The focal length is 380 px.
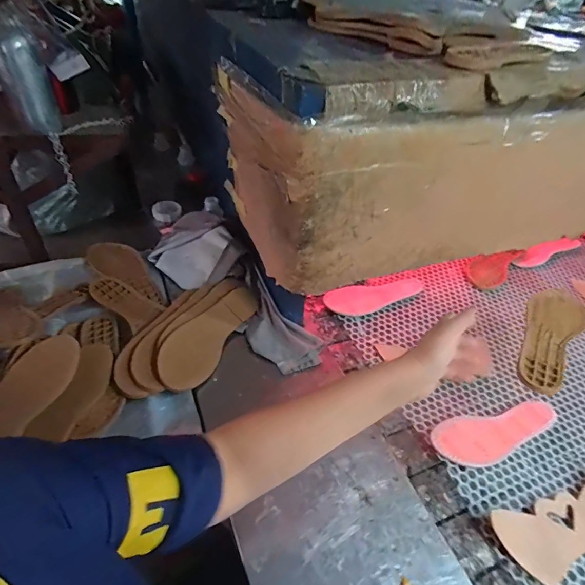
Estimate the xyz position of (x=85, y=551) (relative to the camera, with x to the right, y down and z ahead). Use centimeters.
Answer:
(-12.2, 15.3, 22.0)

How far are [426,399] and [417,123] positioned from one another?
0.42 m

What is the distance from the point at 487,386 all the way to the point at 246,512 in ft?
1.52

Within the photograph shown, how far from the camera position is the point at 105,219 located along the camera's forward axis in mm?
1117

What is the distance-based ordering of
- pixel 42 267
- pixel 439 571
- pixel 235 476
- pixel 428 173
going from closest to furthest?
pixel 235 476
pixel 439 571
pixel 428 173
pixel 42 267

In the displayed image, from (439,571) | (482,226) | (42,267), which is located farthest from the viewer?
(42,267)

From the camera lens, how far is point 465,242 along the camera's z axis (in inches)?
27.45

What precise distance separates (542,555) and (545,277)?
2.091ft

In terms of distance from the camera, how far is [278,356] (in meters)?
0.65

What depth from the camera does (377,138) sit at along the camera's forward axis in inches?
19.72

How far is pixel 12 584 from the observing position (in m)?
0.18

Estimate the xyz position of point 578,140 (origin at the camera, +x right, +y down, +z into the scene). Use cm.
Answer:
(47.7, -25.2, 65.2)

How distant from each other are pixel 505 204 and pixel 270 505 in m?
0.61

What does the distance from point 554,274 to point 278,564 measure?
0.88 metres

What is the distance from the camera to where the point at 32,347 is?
550mm

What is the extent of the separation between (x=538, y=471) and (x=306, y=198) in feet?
1.71

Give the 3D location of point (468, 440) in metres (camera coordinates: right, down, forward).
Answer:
(0.266, 0.224, 0.572)

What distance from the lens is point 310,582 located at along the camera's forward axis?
0.41 meters

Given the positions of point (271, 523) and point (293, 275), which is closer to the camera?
point (271, 523)

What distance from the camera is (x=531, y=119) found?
0.57 m

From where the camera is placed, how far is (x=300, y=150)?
1.565ft

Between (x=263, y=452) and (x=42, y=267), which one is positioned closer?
(x=263, y=452)

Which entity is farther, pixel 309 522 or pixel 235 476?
pixel 309 522
